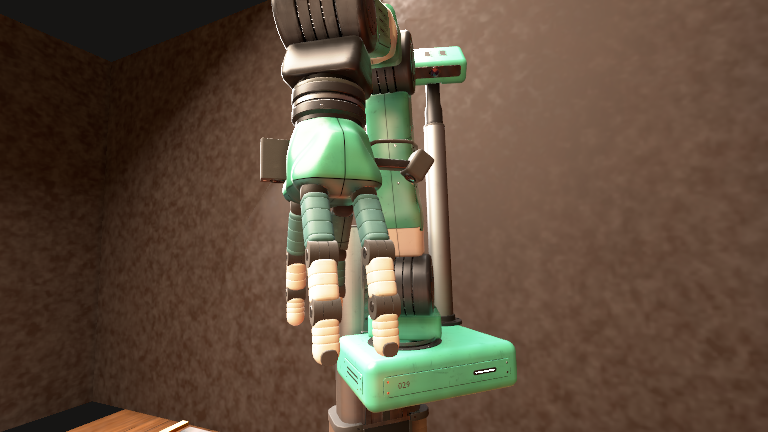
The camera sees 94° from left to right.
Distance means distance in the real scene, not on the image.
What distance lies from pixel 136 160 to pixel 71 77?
0.837m

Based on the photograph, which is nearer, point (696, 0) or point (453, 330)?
point (453, 330)

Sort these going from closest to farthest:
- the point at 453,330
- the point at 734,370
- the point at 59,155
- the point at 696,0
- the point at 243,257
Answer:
the point at 453,330, the point at 734,370, the point at 696,0, the point at 243,257, the point at 59,155

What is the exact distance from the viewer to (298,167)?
0.799 ft

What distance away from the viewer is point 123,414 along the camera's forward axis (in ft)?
8.486

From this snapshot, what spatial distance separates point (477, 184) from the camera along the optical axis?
1.757 meters

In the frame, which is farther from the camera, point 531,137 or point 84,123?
point 84,123

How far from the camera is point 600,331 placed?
1497 mm

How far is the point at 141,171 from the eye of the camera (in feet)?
9.325

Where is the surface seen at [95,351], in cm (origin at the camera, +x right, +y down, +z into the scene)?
(-232.8, 109.4, 288.4)

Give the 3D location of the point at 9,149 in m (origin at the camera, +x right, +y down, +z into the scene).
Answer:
(-2.619, -0.465, 2.499)

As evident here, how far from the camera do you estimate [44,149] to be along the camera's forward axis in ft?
8.781

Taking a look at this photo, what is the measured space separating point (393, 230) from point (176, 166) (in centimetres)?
260.1

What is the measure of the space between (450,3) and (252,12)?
1.432 metres

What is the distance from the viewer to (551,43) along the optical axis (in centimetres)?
167.4

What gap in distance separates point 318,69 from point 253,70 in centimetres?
249.2

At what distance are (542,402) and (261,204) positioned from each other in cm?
188.4

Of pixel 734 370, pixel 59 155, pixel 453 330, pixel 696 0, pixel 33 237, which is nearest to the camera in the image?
pixel 453 330

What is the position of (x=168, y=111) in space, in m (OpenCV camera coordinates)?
(-1.671, -0.810, 2.770)

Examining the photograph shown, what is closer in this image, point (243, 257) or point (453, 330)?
point (453, 330)

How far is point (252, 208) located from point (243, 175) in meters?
0.244

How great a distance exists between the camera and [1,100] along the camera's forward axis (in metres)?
2.478

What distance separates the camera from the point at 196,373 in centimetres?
241.2
